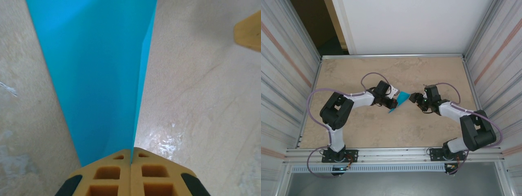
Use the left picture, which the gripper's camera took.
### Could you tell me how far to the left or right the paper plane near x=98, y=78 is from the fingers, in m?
left: 0.023 m

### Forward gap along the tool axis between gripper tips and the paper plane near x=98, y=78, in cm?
about 3.9 cm

